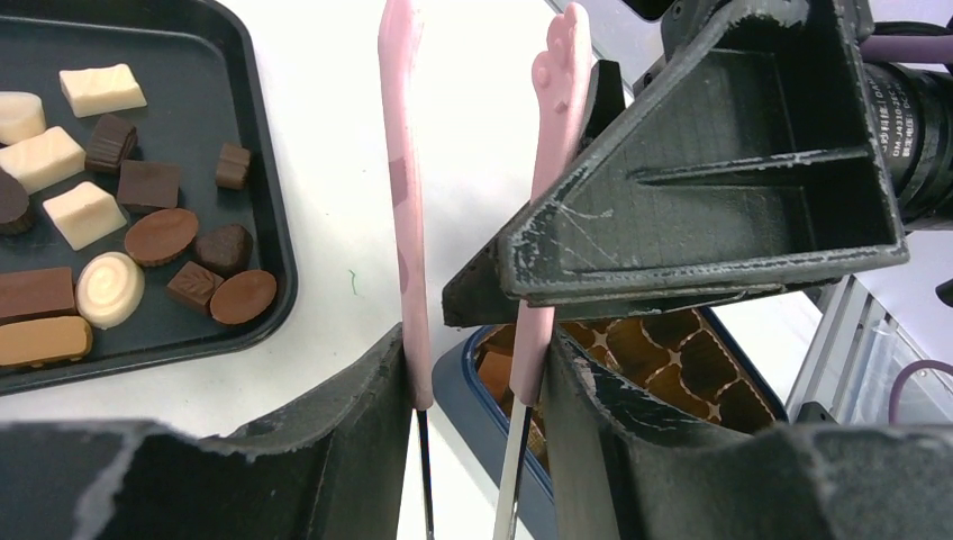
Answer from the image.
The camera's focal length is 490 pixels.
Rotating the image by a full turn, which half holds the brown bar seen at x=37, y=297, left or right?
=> left
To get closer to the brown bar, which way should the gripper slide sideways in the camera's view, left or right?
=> left
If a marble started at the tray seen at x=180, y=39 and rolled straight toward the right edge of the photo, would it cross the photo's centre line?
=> yes
